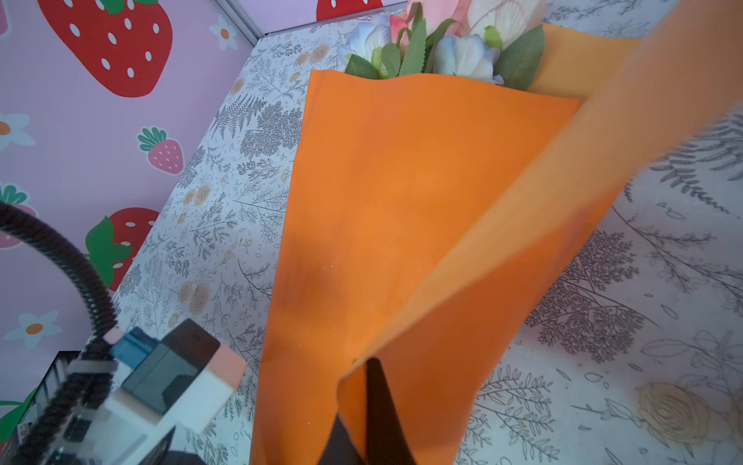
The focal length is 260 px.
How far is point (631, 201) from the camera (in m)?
0.183
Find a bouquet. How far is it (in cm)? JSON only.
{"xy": [476, 39], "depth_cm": 22.0}
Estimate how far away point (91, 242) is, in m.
0.489
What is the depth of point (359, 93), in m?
0.265
